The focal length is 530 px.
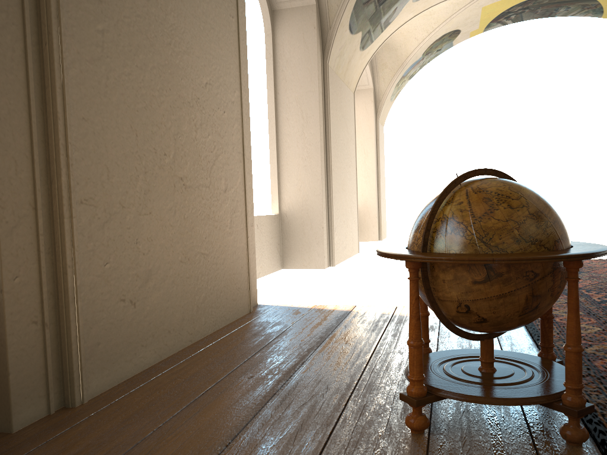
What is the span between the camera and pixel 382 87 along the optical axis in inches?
707

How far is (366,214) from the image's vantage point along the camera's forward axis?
1823cm

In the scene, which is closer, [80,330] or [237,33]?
[80,330]

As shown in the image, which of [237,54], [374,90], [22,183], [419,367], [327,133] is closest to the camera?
[419,367]

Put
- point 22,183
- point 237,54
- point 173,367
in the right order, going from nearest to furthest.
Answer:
point 22,183 → point 173,367 → point 237,54

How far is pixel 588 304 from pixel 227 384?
14.5ft

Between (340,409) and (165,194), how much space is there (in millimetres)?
2424

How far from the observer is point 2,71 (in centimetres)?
303

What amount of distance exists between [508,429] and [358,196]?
15603 mm

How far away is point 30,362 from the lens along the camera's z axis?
3.20m

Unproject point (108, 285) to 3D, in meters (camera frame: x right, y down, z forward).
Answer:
(-1.41, 0.34, 3.79)

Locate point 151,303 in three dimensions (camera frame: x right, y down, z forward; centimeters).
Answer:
(-125, 54, 433)

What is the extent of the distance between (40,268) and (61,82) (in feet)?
3.94

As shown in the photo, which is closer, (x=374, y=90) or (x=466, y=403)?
(x=466, y=403)

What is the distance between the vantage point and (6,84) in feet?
10.0

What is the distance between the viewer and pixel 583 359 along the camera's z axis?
13.0 feet

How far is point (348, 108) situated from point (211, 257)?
848 centimetres

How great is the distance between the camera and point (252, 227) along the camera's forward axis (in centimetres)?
681

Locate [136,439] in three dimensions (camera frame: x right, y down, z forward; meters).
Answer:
(-0.93, 1.12, 2.92)

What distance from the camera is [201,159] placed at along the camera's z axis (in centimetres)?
525

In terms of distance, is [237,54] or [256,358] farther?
[237,54]

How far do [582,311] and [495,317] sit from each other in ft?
11.5

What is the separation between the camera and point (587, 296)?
21.4 feet
